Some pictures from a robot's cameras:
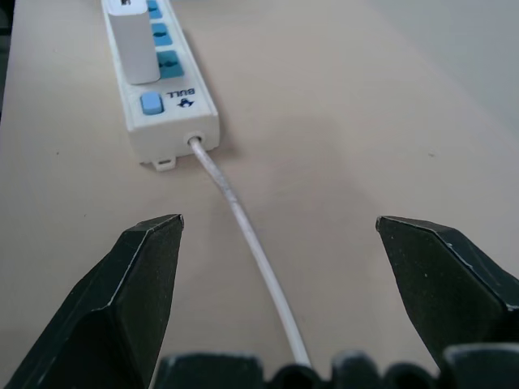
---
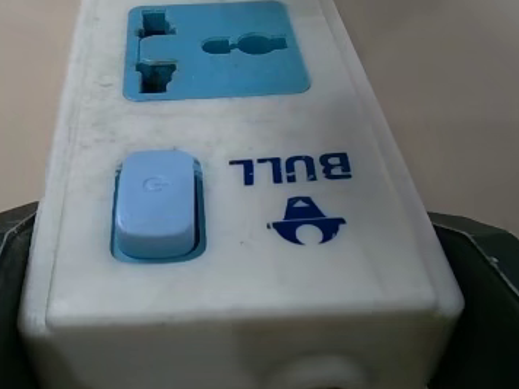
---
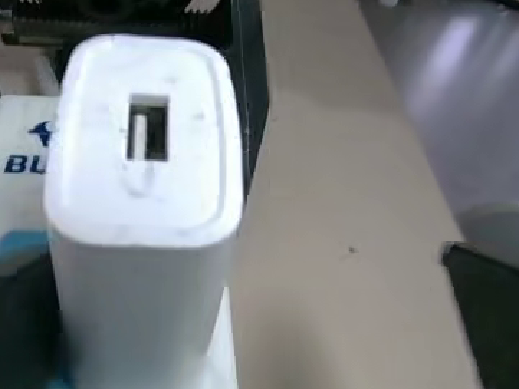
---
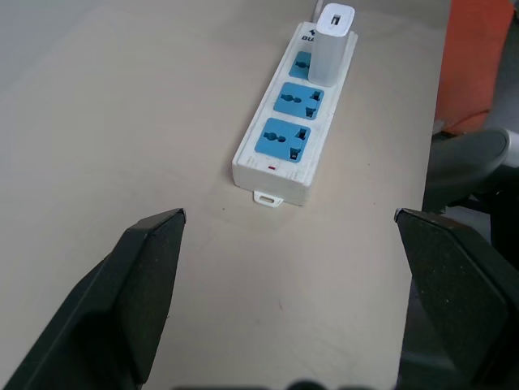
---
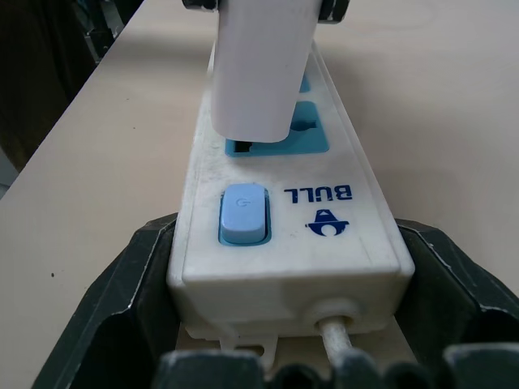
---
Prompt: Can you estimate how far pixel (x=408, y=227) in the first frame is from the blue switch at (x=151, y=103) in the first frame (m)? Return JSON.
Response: {"value_m": 0.168}

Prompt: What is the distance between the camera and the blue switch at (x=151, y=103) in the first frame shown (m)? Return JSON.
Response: {"value_m": 0.198}

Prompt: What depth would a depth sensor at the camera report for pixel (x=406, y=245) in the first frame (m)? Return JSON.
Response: {"value_m": 0.087}

